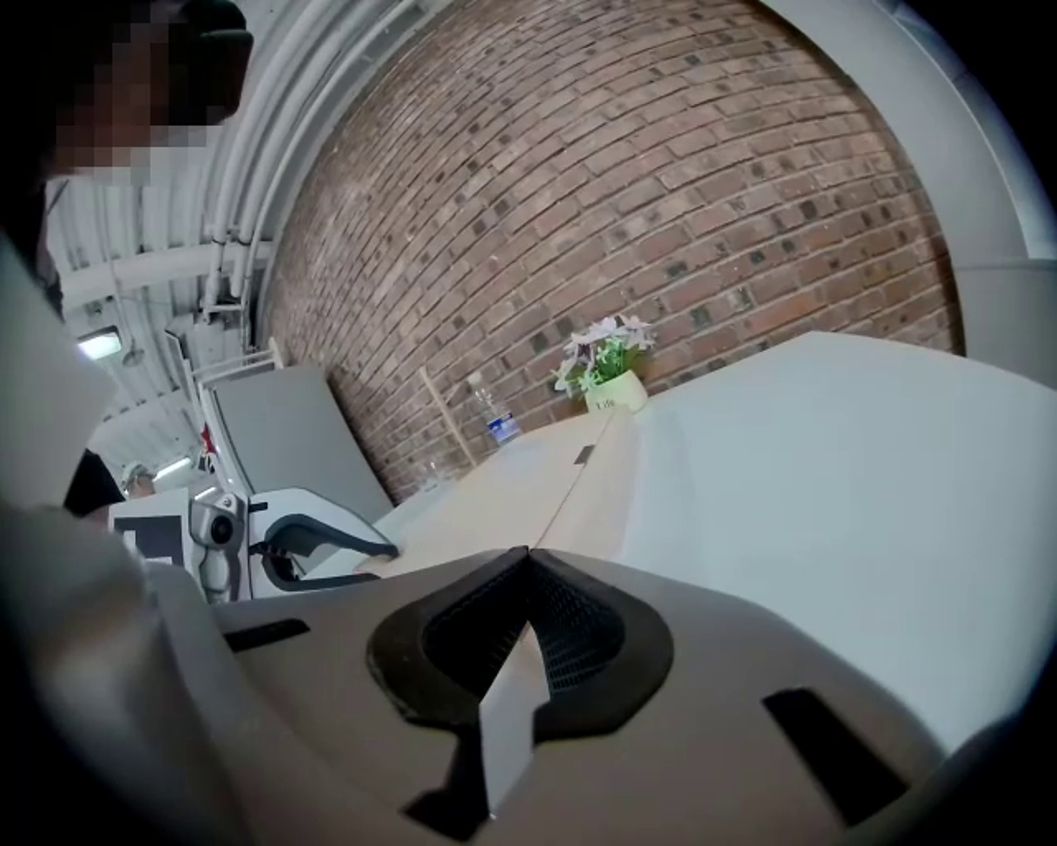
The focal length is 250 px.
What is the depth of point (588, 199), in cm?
43.5
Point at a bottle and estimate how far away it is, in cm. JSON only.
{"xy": [492, 410], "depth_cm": 55.0}
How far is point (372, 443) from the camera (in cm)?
109.3
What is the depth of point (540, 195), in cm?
46.8
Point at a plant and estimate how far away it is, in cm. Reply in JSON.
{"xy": [615, 344], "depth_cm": 43.1}
